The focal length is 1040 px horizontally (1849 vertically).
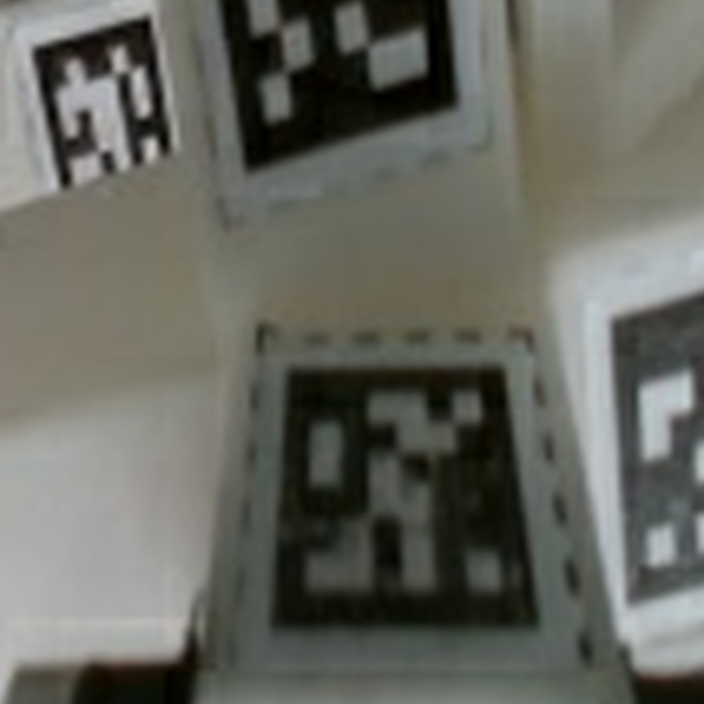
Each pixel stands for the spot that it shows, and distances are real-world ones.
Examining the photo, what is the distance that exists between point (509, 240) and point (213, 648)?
0.04 meters

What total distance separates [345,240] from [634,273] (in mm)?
27

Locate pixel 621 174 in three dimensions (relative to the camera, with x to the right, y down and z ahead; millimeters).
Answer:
(26, -10, 99)

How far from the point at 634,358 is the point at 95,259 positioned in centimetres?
5.6

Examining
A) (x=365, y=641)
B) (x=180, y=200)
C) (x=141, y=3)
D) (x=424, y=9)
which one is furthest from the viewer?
(x=141, y=3)

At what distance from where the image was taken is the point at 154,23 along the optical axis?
6.34 inches

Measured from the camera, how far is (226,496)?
7.5cm

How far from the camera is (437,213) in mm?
95

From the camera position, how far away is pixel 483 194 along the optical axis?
0.310 ft

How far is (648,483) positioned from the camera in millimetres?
102

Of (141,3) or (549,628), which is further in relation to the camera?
(141,3)

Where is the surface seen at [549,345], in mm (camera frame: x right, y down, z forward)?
(18, 0, 94)

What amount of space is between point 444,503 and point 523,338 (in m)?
0.02

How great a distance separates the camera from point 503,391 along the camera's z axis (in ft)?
0.27

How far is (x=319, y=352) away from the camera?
9.3 centimetres

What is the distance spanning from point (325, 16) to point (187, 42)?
0.01 m

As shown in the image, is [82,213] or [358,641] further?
[82,213]

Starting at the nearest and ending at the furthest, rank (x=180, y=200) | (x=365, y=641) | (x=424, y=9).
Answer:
(x=365, y=641) < (x=424, y=9) < (x=180, y=200)

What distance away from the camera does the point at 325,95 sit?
9.1 cm

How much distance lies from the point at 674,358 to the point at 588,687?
3.7 cm

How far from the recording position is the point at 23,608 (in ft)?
0.35

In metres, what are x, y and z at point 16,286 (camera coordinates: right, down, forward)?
(-0.037, -0.004, 0.113)

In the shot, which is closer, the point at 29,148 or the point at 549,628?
the point at 549,628
